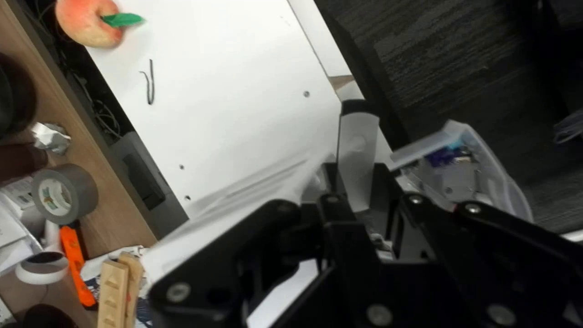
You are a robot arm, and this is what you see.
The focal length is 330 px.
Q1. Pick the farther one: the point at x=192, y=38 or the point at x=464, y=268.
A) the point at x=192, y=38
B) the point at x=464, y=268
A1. A

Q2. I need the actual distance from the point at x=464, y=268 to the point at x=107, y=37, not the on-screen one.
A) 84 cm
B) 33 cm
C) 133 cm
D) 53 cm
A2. D

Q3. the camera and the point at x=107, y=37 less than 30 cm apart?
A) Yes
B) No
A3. B

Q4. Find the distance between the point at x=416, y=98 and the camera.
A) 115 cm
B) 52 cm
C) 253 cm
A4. A

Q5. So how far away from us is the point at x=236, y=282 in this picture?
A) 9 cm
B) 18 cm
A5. A

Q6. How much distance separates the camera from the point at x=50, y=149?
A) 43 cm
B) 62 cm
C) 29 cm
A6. B

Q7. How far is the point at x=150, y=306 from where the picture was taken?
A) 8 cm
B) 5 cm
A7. A

